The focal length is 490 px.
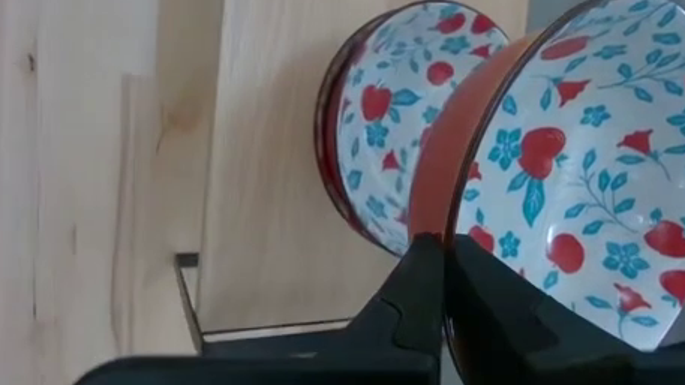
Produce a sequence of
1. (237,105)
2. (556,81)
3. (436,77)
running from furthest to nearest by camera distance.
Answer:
(237,105)
(436,77)
(556,81)

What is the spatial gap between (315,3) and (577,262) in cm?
18.4

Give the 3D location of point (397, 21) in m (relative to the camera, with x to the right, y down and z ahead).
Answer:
(0.024, -0.074, 0.208)

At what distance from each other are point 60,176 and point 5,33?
3.81 inches

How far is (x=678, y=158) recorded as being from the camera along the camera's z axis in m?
0.153

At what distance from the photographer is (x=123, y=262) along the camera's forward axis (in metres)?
0.379

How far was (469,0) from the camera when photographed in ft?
0.971

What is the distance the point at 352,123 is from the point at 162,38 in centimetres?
22.3

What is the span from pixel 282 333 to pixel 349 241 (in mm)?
61

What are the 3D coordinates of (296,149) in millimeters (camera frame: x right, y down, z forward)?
(-24, -23, 265)

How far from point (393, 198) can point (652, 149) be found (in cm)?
10.4

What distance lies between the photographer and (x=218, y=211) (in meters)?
0.254

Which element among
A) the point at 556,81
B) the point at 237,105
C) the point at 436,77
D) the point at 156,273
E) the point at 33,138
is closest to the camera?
the point at 556,81

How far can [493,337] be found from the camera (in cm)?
7.0

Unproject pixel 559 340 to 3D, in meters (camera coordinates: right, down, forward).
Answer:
(0.028, 0.019, 0.060)

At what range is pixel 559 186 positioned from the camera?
0.166 meters

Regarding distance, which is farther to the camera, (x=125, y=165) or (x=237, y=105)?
(x=125, y=165)

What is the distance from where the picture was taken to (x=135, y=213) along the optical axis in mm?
378

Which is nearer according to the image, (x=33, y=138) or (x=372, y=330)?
(x=372, y=330)

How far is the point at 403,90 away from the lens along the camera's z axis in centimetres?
21.9

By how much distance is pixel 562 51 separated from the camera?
0.141m

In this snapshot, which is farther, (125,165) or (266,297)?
(125,165)

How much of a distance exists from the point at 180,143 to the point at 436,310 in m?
0.345
